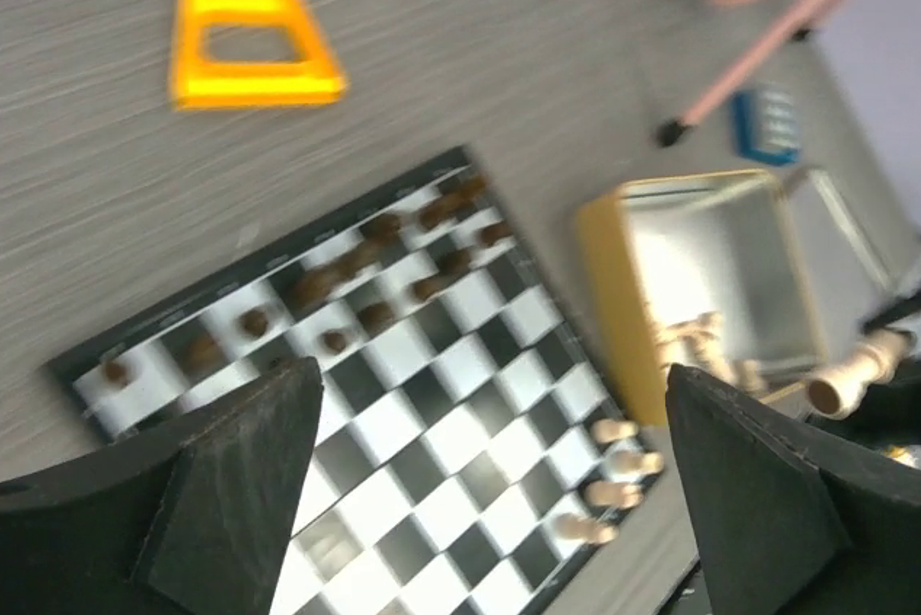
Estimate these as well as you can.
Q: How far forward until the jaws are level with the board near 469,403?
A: 12.4 centimetres
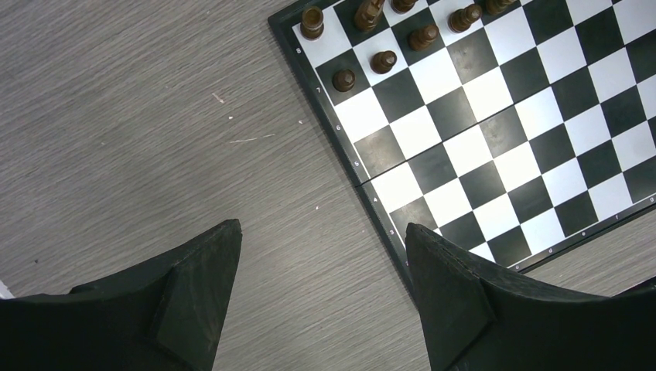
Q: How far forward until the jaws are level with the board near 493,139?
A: 11.7 centimetres
